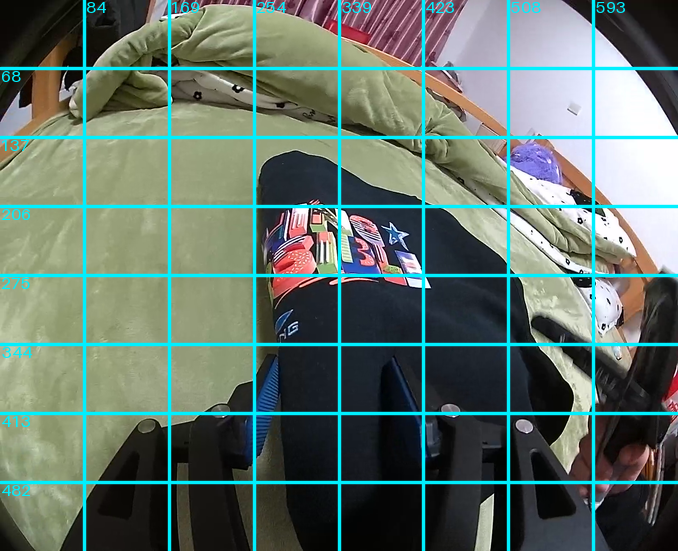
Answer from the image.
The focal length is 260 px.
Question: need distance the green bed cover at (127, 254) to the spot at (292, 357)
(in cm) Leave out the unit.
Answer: 17.5

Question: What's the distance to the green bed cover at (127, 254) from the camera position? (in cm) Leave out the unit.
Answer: 16.6

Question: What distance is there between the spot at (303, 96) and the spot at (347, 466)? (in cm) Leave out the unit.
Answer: 59.3

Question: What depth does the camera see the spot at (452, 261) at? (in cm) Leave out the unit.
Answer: 23.4

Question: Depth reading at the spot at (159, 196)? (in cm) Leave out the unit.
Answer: 21.5

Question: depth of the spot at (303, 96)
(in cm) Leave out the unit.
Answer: 42.5

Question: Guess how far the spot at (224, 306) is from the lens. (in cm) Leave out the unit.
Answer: 17.6

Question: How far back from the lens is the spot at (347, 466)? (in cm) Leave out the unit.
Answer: 8.3

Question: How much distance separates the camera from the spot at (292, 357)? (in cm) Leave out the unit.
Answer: 11.1

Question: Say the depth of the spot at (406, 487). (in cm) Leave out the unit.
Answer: 8.5

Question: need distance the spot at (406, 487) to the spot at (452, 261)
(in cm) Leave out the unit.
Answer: 20.6

